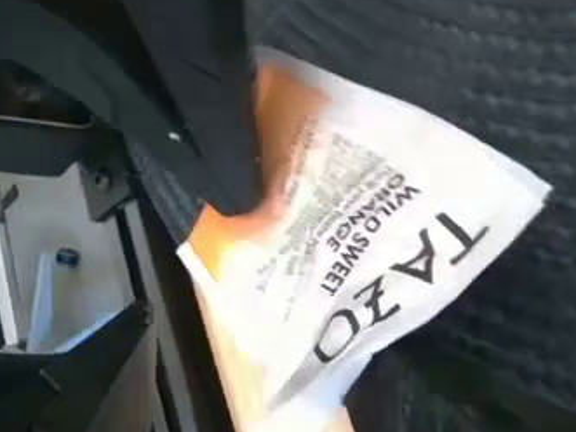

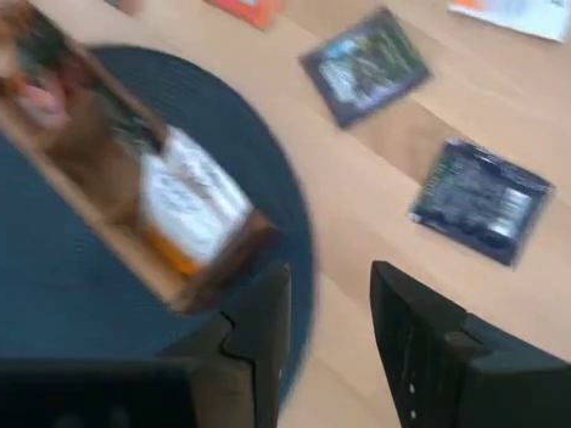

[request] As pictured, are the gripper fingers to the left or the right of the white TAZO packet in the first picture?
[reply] left
